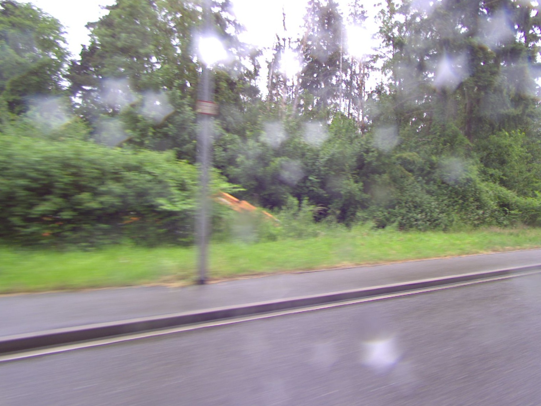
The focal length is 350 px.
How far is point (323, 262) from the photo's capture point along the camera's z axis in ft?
24.2

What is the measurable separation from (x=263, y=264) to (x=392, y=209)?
38.5 feet

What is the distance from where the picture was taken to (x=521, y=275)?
759cm

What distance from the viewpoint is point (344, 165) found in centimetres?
1735

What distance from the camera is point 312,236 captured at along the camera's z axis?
10494 millimetres

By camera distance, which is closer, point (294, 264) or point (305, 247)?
point (294, 264)

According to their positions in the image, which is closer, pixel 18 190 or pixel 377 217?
pixel 18 190

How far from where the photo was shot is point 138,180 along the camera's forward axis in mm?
9439

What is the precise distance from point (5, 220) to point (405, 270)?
8934 millimetres

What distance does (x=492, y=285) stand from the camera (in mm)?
6387

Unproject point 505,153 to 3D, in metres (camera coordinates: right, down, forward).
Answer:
(16.05, -3.24, 23.20)

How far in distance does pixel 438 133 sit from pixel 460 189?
13.5 ft

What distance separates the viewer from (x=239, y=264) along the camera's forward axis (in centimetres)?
672

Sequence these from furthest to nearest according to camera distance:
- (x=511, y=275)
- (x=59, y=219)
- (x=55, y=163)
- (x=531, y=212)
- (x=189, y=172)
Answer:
(x=531, y=212), (x=189, y=172), (x=59, y=219), (x=55, y=163), (x=511, y=275)

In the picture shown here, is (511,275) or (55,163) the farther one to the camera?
(55,163)

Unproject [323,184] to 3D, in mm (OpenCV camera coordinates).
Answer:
(2737, -938, 17926)

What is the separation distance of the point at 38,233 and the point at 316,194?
38.3 ft

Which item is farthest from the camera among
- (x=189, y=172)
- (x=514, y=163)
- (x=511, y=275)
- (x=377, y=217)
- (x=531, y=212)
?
(x=514, y=163)

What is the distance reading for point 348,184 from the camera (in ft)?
53.9

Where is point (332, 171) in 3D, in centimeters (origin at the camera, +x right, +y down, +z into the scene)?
(309, -150, 1718)

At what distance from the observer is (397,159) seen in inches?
794

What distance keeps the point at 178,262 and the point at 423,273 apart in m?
4.83

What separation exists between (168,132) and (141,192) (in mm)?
10482
